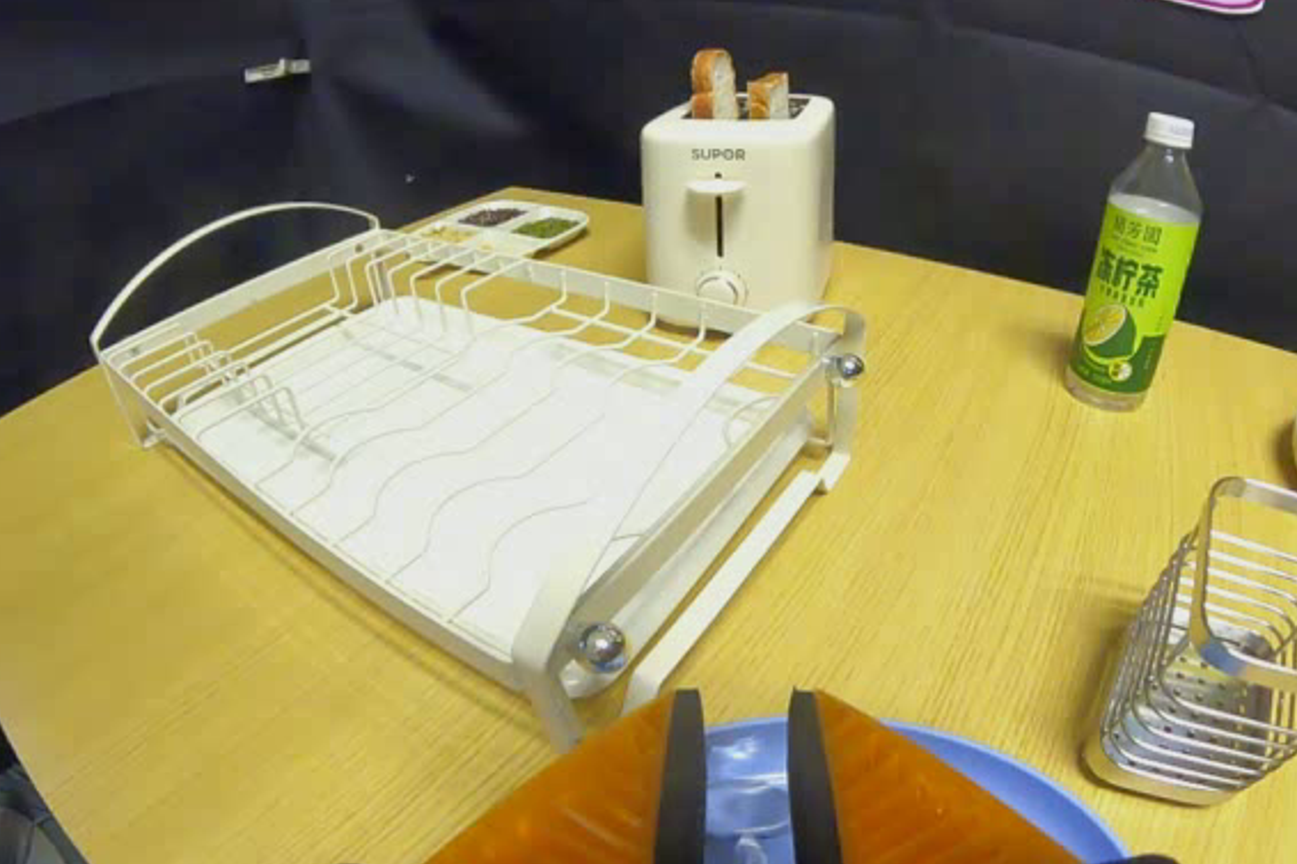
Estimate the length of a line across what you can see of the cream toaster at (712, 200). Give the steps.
Real size ~ 12.3 cm
Edges: (645, 200), (832, 200)
Size in the image = 832 - 645 = 187 px
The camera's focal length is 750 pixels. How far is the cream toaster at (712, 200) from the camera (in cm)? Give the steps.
Depth = focal length * real size / size in the image = 750 * 12.3 / 187 = 49.3 cm
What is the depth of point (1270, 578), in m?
0.308
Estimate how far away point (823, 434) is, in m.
0.415
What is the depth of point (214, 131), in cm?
75.7
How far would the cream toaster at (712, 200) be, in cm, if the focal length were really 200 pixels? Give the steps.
Depth = focal length * real size / size in the image = 200 * 12.3 / 187 = 13.2 cm
